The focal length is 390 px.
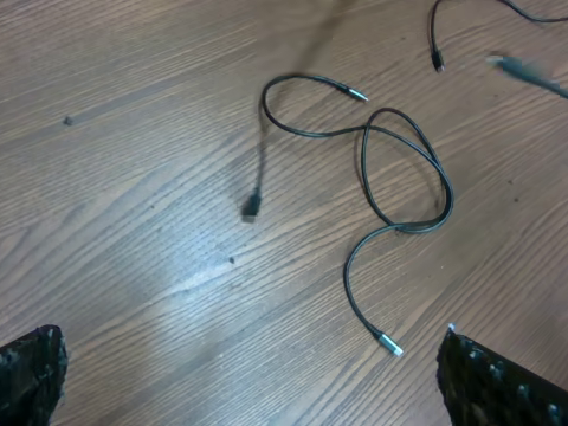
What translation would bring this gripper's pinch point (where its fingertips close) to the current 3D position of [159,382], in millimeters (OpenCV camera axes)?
(-113, 130, 266)

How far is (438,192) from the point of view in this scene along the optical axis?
20.09 inches

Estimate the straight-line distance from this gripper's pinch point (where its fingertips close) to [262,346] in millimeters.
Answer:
322

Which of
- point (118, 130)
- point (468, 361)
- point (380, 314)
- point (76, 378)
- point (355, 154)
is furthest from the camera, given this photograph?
point (355, 154)

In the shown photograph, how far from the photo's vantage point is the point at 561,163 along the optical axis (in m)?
0.59

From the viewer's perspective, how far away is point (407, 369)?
441 mm

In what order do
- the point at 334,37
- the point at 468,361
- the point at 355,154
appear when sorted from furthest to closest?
the point at 334,37, the point at 355,154, the point at 468,361

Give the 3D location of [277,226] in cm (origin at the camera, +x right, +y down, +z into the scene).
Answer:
(-0.8, 1.5, 43.5)

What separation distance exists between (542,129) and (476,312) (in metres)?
0.31

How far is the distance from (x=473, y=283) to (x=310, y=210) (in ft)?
0.75

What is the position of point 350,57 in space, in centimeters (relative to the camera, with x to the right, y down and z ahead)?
(8.9, -20.8, 52.1)

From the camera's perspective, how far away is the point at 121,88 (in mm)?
418

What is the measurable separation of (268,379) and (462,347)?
0.34m

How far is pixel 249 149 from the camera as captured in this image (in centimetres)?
44.6

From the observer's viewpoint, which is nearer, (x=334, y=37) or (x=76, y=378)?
(x=76, y=378)

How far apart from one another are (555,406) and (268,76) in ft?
1.52

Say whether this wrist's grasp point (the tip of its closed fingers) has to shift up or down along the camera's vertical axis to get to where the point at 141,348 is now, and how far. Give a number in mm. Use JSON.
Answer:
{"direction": "down", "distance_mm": 98}

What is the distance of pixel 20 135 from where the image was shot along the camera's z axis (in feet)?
1.23

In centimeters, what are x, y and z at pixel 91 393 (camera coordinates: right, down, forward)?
(-17.8, 16.7, 34.2)

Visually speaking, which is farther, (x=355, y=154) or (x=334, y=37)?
(x=334, y=37)

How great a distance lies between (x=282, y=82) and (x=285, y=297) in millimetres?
262

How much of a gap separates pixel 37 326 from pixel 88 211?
4.62 inches

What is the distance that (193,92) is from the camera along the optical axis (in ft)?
1.45

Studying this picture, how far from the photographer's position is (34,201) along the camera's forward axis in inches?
14.36

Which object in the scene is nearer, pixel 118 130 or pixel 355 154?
pixel 118 130

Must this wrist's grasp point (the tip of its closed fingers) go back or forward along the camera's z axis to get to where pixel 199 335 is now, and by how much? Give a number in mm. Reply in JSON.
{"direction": "forward", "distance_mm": 288}

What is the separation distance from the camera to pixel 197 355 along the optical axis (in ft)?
1.24
